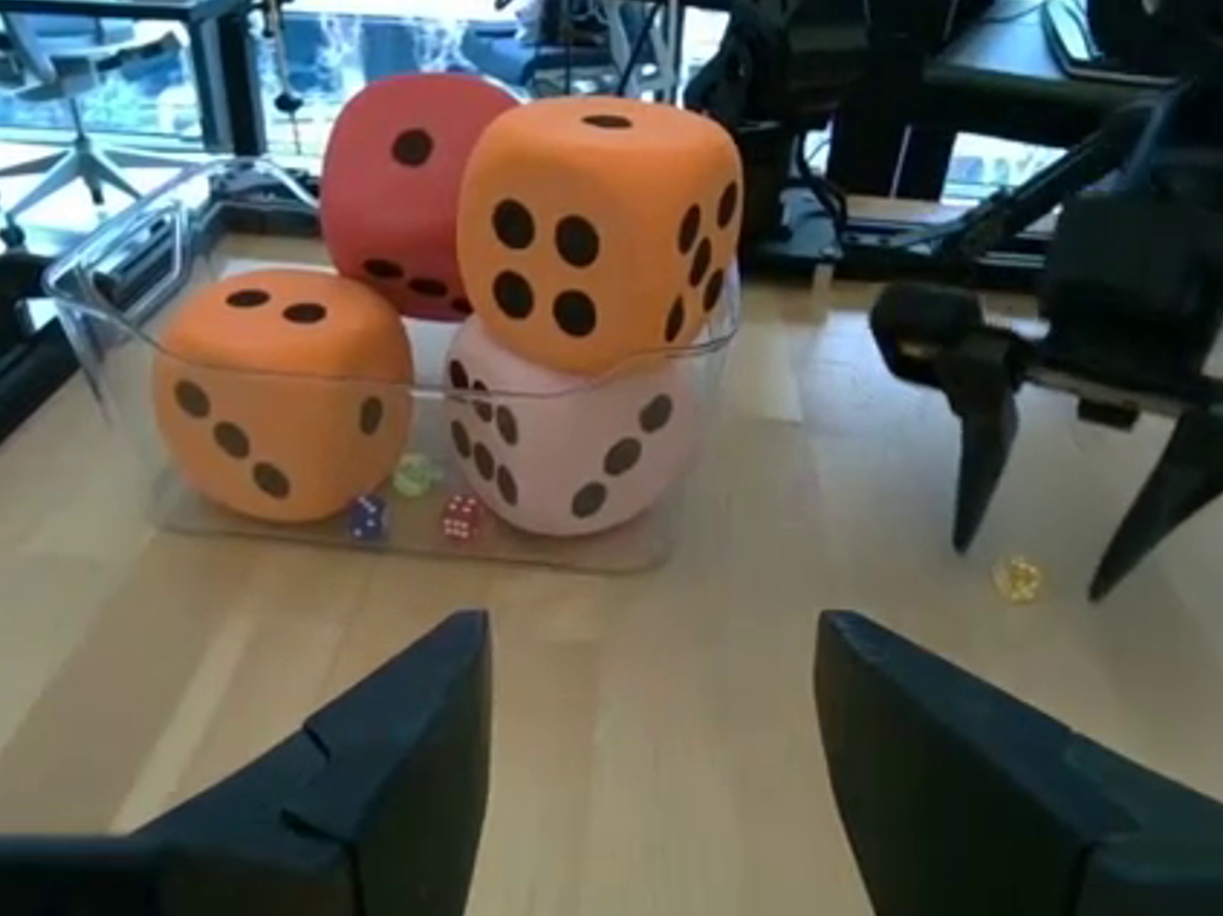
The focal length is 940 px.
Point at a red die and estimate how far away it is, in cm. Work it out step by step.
Position in the image: (397, 183)
Edges: (381, 292), (438, 73)
Apparent size = √((438 − 381)² + (292 − 73)²) = 226 px
True size ≈ 9.2 cm
Distance from the camera = focal length × true size / apparent size = 940 × 9.2 / 226 = 38.3 cm
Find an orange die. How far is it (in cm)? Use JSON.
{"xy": [597, 226], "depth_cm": 30.5}
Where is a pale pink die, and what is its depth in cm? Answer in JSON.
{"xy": [565, 434], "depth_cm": 35.4}
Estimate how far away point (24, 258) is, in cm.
51.7
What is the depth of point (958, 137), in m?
0.985
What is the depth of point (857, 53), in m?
0.551
